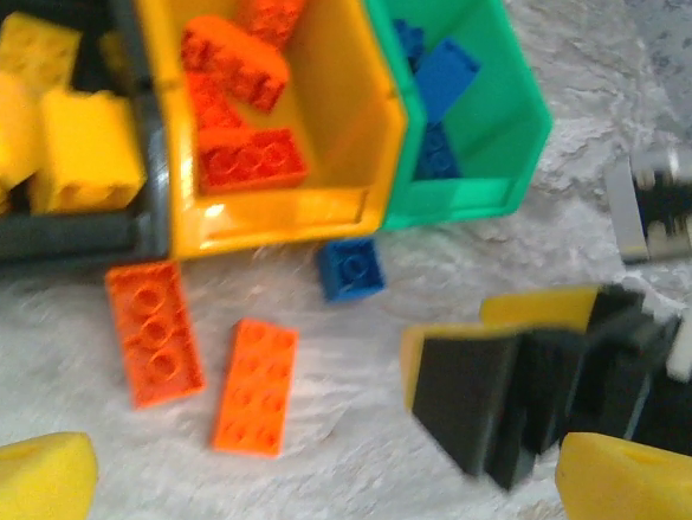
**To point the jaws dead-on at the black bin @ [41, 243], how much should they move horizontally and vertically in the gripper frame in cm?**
left 11.6, up 0.6

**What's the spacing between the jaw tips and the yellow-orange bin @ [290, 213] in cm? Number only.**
16.3

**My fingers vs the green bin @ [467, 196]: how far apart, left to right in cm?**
right 9.1

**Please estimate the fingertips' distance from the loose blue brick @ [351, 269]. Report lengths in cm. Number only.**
18.6

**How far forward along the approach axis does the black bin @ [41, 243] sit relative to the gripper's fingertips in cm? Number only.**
10.8

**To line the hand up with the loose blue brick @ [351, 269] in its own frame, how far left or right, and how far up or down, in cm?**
right 1.6, down 3.8

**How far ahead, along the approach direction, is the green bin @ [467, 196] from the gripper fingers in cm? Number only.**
22.5

